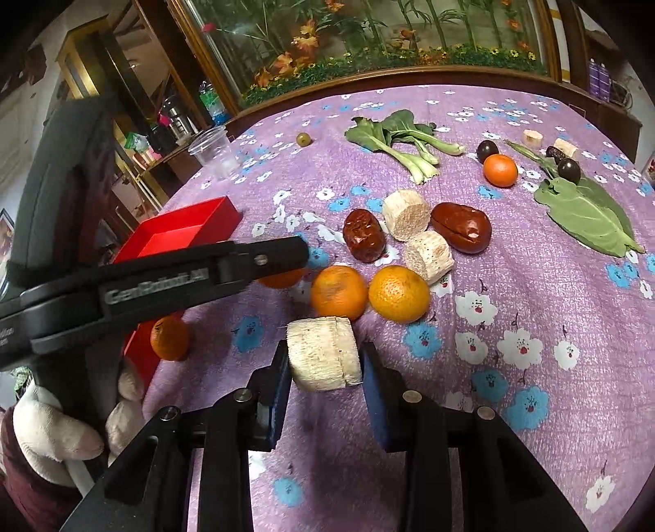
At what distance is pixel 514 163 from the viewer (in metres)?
0.156

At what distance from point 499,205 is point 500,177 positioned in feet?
0.102

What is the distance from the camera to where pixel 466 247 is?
0.451ft

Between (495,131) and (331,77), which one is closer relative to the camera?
(495,131)

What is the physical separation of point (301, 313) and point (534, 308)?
15.0cm

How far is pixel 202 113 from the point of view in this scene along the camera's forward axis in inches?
46.80

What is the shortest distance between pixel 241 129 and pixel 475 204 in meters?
1.524

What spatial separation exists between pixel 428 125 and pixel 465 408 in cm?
35.9

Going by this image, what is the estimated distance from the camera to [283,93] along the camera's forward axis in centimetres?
106.8

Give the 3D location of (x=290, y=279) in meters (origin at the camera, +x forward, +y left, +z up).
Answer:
(0.151, 0.020, 0.002)

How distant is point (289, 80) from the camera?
1.006m

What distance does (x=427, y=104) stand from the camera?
0.347 metres

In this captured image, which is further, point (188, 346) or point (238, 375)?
point (188, 346)

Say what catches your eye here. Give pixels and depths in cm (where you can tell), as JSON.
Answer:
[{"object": "green olive", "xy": [303, 139], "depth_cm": 34.8}, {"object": "red box", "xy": [184, 233], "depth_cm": 31.0}, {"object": "clear cup", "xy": [215, 153]}, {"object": "green leaf", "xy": [586, 216]}, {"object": "pale ridged cylinder chunk", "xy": [324, 354], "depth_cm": 10.8}]

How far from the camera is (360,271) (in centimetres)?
16.9

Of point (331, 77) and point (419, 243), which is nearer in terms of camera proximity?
point (419, 243)

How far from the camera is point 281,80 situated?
1.012 m

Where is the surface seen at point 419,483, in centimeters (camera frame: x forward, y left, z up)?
(4.1, -2.2, -4.6)
